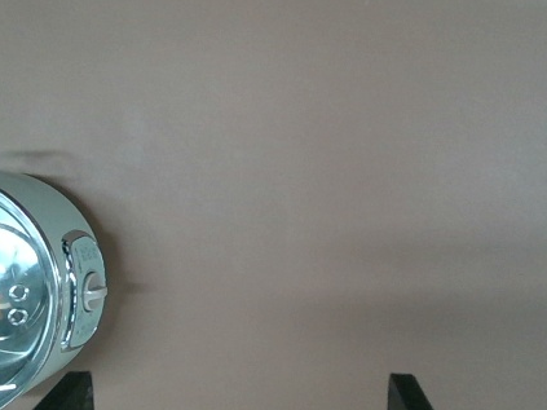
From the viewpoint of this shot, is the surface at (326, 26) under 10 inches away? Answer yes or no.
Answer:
no
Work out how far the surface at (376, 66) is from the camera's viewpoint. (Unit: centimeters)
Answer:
Looks like 59.8 centimeters.
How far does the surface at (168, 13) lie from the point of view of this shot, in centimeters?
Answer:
Close to 59.7 centimeters.
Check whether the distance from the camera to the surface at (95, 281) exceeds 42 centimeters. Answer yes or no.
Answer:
yes
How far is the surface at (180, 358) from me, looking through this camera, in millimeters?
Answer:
Maybe 598 millimeters.
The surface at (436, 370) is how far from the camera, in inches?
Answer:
23.5 inches.
